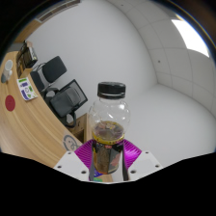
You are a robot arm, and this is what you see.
Tell me how far into the scene the white wall located at column 144, row 58 sits, measured from the camera. Answer: Approx. 1621 mm.
Does the spot at pixel column 61, row 72 fall at a range of less than 2600 mm from the camera? Answer: Yes.
200 mm — is the black cap located at column 111, row 91 closer than that to the camera? Answer: Yes.
which is deeper the spot at pixel column 148, row 95 or the spot at pixel column 42, row 108 Answer: The spot at pixel column 148, row 95.
Check whether the distance from the camera to the spot at pixel column 55, row 152 exceeds 200 mm. Answer: Yes.
From this vantage point, how far off is the spot at pixel column 106, row 169? Answer: Approx. 122 mm.
